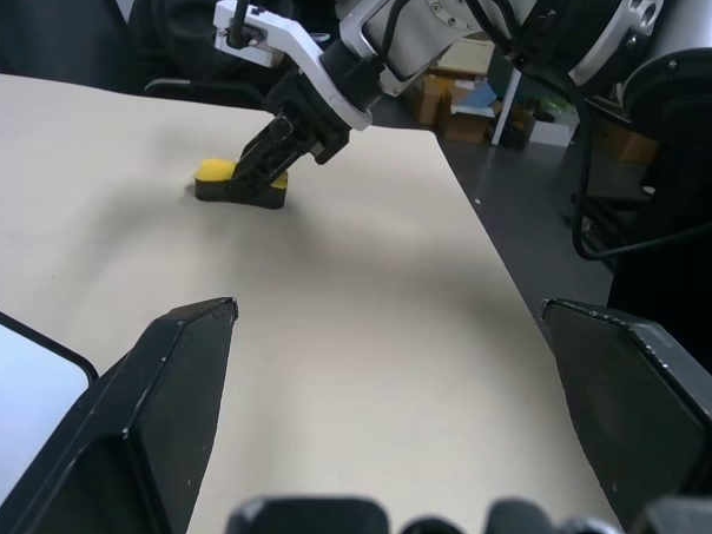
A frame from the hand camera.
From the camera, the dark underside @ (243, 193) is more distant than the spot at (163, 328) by 272 mm.
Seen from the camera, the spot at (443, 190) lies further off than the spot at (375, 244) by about 103 mm.
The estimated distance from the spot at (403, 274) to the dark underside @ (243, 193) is 134 mm.
